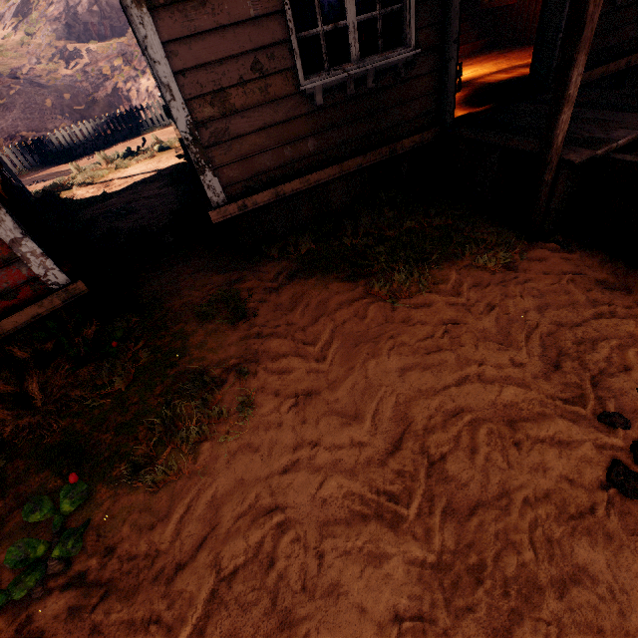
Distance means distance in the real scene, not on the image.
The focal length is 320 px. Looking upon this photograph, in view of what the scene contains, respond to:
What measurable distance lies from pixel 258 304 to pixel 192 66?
232 centimetres

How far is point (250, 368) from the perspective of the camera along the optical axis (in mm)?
2818

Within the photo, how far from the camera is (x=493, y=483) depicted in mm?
1935

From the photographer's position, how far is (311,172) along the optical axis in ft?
12.8

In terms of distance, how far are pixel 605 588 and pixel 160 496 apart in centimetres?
258

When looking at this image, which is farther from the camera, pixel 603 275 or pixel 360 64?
pixel 360 64

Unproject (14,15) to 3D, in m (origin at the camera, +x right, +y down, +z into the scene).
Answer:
(-19.27, -19.21, 20.19)

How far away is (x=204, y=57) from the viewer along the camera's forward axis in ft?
9.73

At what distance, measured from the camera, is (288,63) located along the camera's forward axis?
10.6 ft

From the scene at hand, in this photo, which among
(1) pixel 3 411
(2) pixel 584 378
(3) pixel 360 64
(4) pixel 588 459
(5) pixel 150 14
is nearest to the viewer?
(4) pixel 588 459

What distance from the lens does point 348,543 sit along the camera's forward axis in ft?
5.93

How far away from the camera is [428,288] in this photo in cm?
311

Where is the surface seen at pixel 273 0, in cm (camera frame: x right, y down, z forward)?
(-42, -293, 293)

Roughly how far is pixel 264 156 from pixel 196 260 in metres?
1.76

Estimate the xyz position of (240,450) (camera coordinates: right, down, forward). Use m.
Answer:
(-0.56, 0.94, 2.30)

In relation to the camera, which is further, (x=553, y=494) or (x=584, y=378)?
(x=584, y=378)

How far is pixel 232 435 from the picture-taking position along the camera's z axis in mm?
2383

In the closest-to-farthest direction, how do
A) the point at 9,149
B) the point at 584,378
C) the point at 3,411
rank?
the point at 584,378
the point at 3,411
the point at 9,149

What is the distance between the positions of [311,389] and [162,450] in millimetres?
1206

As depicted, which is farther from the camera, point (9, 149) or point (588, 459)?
point (9, 149)

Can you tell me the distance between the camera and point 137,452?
2455mm

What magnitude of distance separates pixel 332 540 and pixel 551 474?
137 centimetres

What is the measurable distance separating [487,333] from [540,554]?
1.51 m
